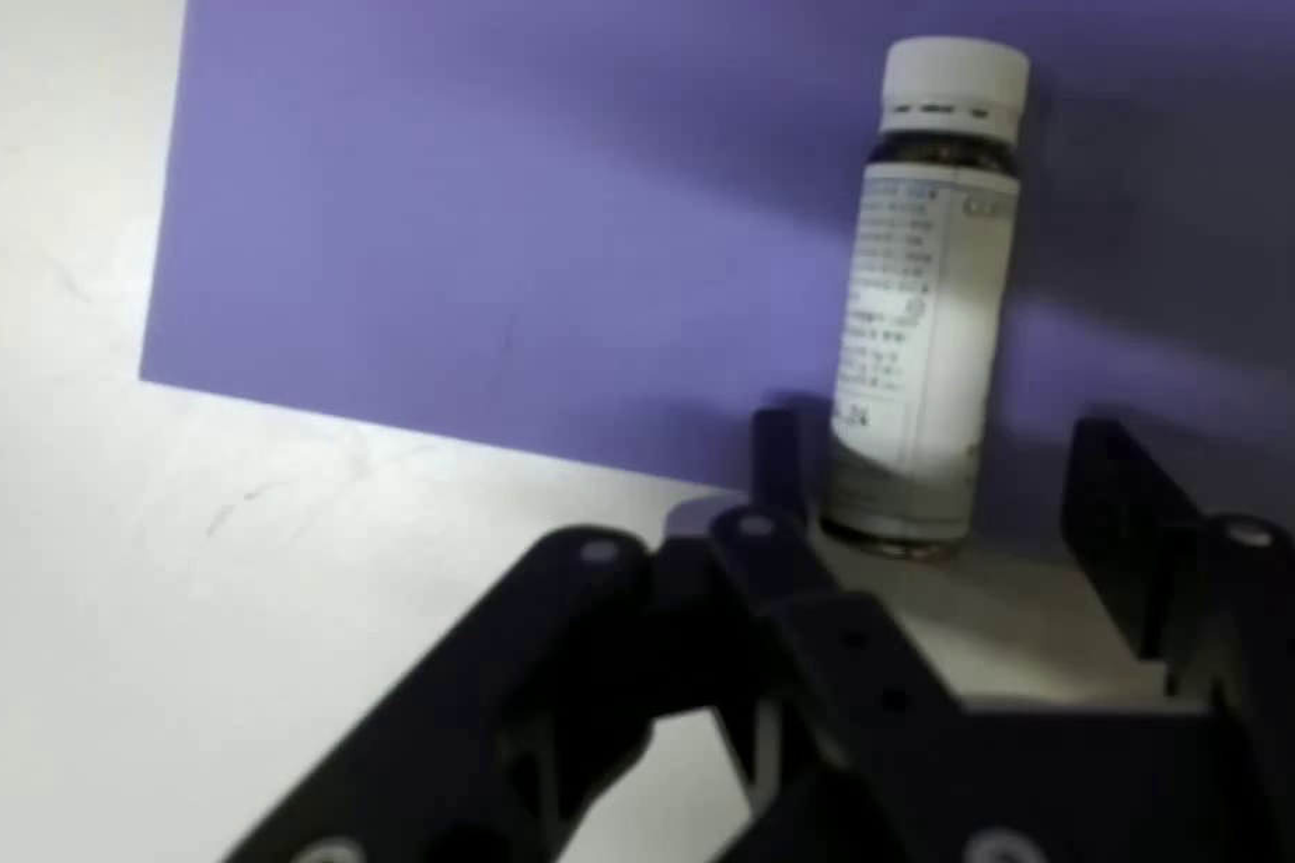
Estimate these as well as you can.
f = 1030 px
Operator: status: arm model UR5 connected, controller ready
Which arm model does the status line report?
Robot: UR5
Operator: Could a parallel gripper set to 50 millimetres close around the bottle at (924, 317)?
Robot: Yes
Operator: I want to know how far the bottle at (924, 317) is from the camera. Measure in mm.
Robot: 162 millimetres
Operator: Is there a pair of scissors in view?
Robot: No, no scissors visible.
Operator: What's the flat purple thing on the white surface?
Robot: It looks like a plain sheet of paper or a thin mat.
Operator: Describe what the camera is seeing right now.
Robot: A black gripper is reaching around a small dark bottle with a white cap and pale label, lying on a purple sheet that partly covers a white surface.
